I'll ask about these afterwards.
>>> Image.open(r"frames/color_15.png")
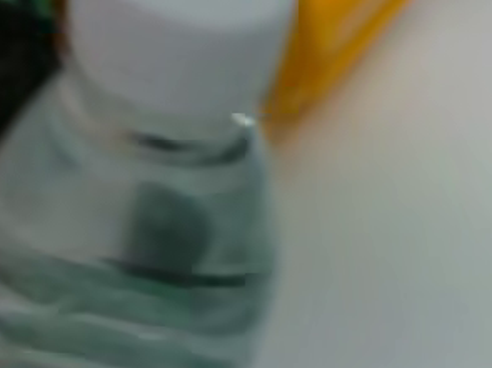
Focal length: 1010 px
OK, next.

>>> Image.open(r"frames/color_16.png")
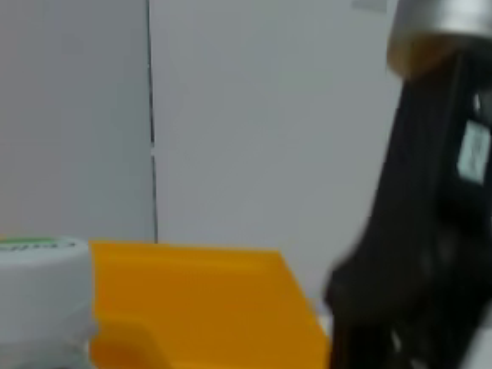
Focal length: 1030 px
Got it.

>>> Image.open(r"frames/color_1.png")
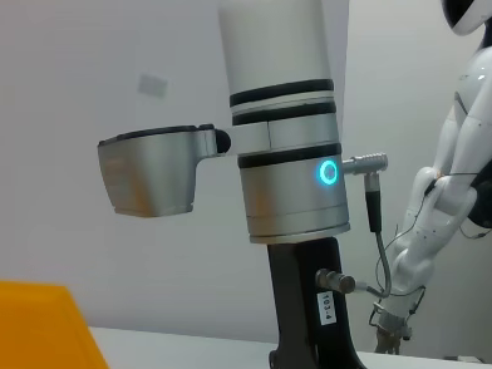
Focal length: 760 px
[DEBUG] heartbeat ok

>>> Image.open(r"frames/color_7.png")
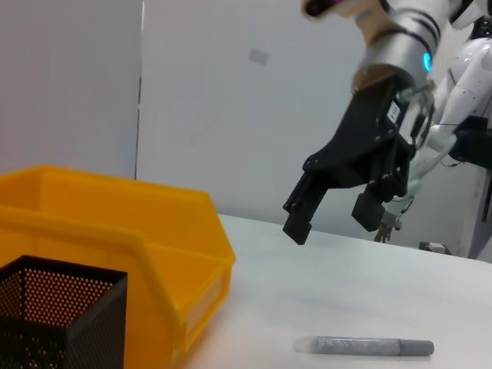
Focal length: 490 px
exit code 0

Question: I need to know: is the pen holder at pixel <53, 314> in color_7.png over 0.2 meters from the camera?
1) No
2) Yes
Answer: 2) Yes

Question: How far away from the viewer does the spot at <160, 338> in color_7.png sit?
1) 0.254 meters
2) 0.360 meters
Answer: 2) 0.360 meters

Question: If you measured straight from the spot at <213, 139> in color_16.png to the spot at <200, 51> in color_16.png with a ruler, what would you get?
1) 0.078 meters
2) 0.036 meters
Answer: 1) 0.078 meters

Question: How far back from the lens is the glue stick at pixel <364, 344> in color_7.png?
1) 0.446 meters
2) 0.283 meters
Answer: 1) 0.446 meters

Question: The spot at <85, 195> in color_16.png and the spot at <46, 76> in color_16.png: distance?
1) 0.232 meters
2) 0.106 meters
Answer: 2) 0.106 meters

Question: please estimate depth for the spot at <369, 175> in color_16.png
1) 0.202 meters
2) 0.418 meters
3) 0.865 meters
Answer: 3) 0.865 meters

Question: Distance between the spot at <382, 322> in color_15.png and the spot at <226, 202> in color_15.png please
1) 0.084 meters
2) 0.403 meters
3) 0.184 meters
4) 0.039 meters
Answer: 3) 0.184 meters

